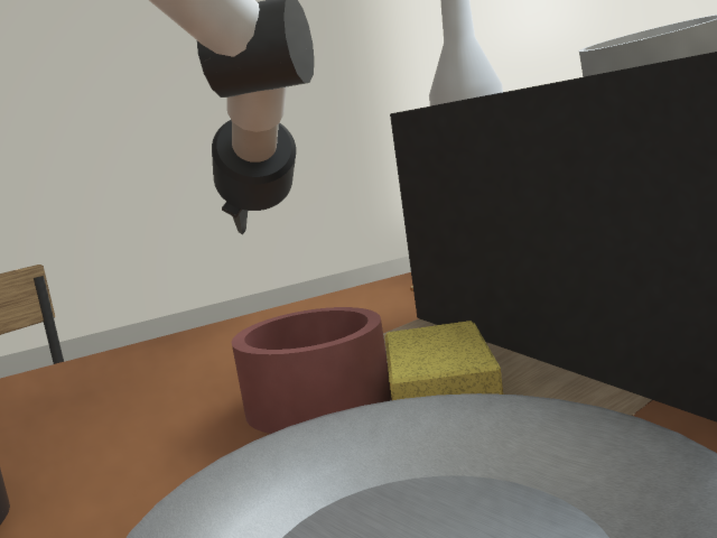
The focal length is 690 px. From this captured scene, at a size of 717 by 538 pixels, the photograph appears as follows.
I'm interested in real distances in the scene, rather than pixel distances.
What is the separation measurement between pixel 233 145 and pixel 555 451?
0.41m

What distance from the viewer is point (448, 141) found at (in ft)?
1.59

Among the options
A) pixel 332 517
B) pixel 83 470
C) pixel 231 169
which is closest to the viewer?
pixel 332 517

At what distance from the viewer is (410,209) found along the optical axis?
552 mm

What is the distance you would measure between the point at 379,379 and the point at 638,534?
0.592ft

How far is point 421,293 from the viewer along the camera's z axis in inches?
22.26

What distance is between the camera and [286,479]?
12.29 inches

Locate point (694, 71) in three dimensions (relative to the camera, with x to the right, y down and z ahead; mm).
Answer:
(146, -86, 303)

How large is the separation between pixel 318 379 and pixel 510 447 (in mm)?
112

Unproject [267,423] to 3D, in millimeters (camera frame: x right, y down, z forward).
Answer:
(-52, 88, 391)

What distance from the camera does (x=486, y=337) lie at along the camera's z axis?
0.49 meters

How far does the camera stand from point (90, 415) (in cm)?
46.6

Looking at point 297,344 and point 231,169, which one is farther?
point 231,169

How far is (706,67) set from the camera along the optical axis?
297 millimetres

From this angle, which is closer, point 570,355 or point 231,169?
point 570,355

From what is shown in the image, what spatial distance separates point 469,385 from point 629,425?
93mm

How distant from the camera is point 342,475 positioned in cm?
31.6
